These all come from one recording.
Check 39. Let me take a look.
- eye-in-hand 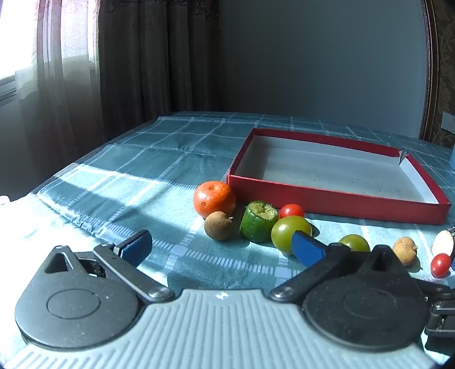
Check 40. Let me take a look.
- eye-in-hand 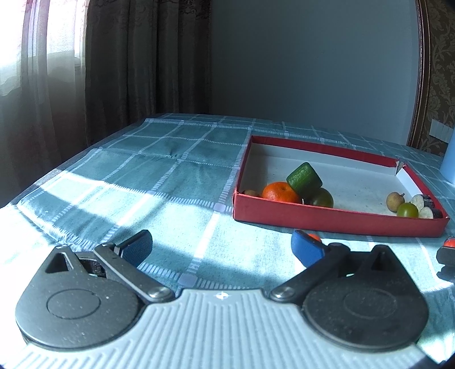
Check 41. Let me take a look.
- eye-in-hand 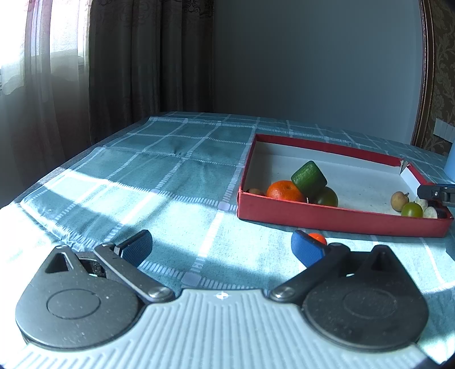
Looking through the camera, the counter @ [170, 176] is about 0.30 m away.
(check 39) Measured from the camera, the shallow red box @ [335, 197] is 0.20 m away.
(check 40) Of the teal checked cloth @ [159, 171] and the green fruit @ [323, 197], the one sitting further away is the teal checked cloth.
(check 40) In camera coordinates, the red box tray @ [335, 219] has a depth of 0.19 m.
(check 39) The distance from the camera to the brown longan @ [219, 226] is 0.19 m.
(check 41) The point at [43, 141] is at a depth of 0.51 m.
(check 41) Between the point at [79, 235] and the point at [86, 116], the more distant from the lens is the point at [86, 116].
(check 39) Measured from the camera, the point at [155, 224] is 0.21 m away.
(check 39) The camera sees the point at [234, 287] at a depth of 0.14 m.
